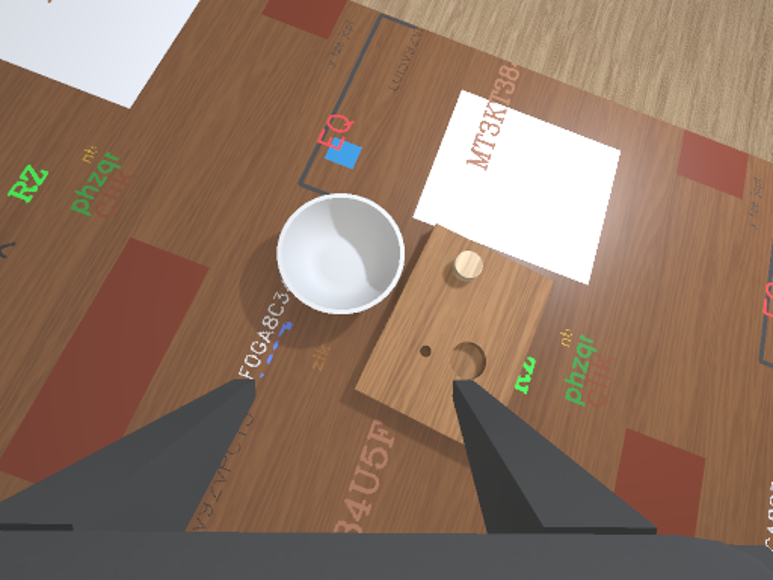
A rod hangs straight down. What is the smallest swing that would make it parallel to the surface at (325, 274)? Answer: around 88 deg
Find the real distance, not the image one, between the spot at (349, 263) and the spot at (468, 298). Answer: around 9 centimeters
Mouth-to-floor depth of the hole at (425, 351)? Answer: around 1 centimeter
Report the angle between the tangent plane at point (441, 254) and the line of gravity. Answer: around 90 deg
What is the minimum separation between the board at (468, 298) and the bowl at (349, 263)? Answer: around 1 centimeter
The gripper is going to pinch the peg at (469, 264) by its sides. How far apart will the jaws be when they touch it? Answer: around 2 centimeters
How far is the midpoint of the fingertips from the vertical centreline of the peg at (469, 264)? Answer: around 11 centimeters
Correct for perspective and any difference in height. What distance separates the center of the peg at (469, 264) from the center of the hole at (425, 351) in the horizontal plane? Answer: around 7 centimeters
